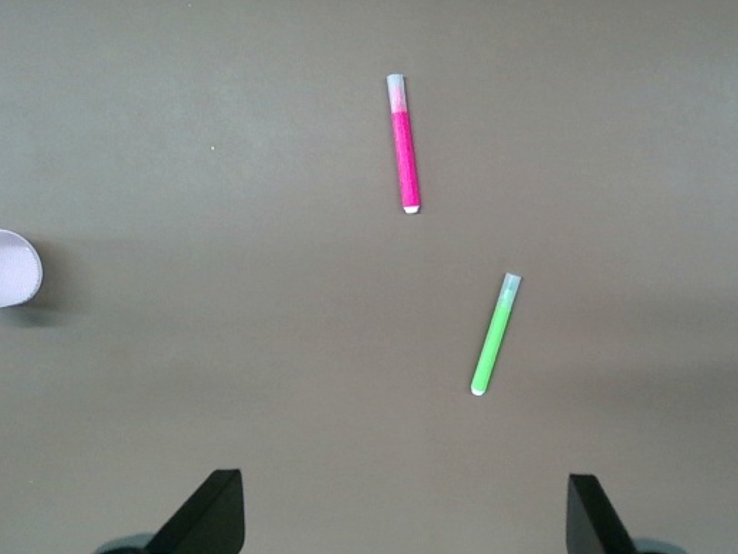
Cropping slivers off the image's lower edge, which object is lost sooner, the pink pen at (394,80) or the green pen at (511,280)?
The green pen
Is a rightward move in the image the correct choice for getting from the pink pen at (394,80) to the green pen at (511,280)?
Yes
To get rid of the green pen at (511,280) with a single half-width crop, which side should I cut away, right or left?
Right
